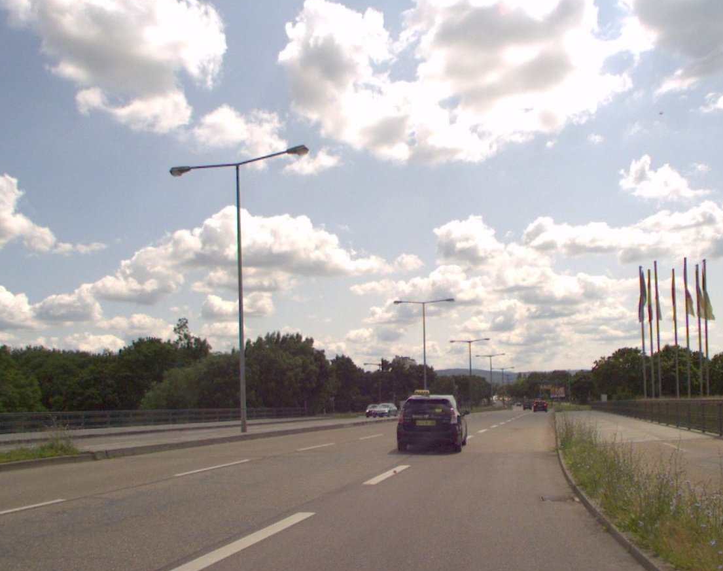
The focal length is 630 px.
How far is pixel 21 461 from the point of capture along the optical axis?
12.9 meters

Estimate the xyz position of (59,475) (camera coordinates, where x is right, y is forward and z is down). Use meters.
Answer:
(-5.67, 11.79, 3.54)

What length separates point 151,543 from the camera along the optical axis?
6.44 m

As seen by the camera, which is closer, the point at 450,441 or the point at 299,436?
the point at 450,441

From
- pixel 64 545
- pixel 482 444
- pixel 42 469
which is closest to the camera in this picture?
pixel 64 545

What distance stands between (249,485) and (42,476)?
409 cm

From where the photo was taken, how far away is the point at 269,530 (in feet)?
23.0

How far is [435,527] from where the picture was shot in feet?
22.9

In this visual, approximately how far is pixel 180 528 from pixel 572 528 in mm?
4516

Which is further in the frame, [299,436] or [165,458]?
[299,436]

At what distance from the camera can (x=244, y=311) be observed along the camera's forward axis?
958 inches

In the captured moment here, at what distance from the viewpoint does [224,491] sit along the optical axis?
9.94 meters

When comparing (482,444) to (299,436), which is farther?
(299,436)

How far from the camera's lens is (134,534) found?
6.76m

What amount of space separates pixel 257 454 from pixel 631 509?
11.1m

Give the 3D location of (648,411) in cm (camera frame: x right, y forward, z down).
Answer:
(1477, 3146, 633)

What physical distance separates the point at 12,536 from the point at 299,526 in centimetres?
309

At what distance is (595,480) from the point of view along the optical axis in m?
8.56

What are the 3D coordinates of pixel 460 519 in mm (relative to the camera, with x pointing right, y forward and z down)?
(1222, 7449, 2835)

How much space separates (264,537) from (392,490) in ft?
11.8

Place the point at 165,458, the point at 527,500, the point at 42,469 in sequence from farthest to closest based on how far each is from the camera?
the point at 165,458 > the point at 42,469 > the point at 527,500

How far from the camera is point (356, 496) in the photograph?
9448 mm

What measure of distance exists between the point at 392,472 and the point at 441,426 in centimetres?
397
